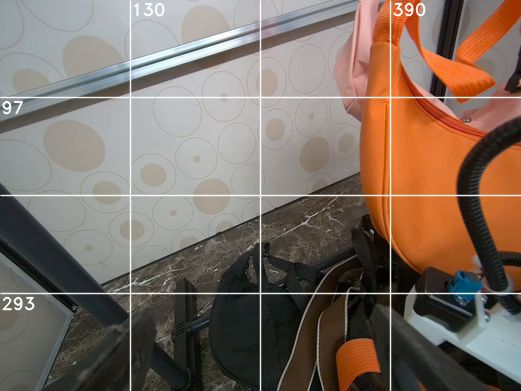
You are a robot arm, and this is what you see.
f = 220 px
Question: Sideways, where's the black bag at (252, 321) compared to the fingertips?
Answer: left: 0.8 in

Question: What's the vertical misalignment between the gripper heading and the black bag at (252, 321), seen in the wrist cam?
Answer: down: 10.1 in

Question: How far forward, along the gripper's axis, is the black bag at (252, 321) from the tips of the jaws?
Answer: 7.0 in

